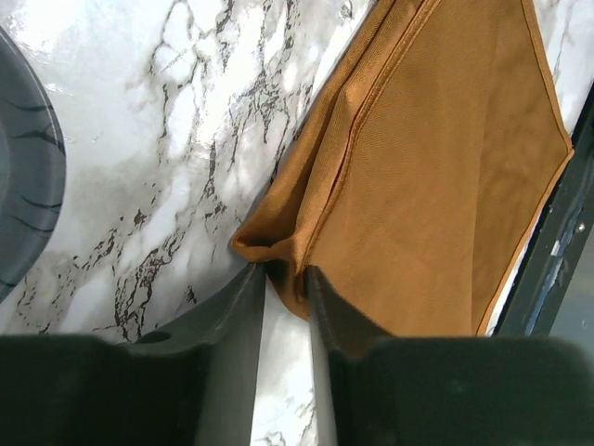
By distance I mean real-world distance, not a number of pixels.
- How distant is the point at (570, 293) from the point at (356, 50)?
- Around 426 mm.
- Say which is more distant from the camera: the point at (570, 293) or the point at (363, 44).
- The point at (570, 293).
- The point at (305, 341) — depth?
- Around 181 mm.
